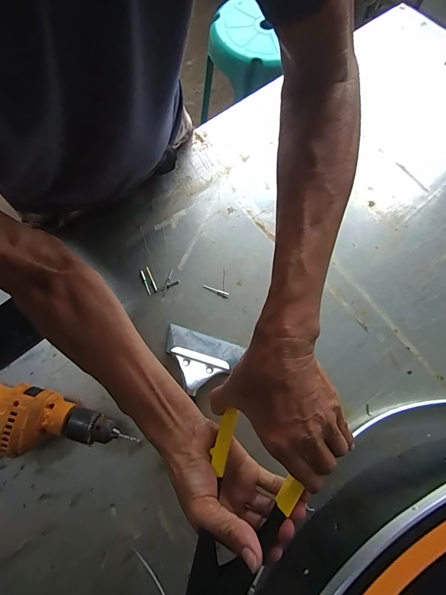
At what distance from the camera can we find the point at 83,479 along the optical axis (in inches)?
17.93

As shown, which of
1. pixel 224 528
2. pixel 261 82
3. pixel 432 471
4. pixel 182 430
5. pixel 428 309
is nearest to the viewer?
pixel 224 528

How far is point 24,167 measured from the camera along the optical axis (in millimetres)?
277

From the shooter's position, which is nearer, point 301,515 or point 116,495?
point 301,515

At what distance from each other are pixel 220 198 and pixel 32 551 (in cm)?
58.6

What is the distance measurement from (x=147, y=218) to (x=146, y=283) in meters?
0.123

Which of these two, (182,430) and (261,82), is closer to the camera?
(182,430)

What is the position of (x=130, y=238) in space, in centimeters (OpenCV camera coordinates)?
(-16.2, -10.3, 56.8)

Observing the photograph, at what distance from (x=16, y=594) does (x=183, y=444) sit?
1.061ft

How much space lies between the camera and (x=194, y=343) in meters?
0.505

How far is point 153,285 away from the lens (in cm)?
54.3

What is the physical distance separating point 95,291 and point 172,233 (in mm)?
243

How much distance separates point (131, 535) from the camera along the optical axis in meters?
0.439

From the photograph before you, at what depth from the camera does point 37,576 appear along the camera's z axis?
424 millimetres

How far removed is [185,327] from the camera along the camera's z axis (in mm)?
519

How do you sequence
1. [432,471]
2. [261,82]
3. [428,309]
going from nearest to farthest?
[432,471]
[428,309]
[261,82]

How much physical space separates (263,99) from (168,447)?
611 millimetres

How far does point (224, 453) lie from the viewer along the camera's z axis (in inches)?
12.93

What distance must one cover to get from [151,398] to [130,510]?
8.55 inches

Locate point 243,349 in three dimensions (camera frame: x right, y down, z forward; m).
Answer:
(0.031, 0.079, 0.508)

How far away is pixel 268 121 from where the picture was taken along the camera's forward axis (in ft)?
2.030

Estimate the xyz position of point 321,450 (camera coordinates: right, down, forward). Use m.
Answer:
(0.084, 0.131, 0.287)

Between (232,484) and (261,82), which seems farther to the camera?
(261,82)
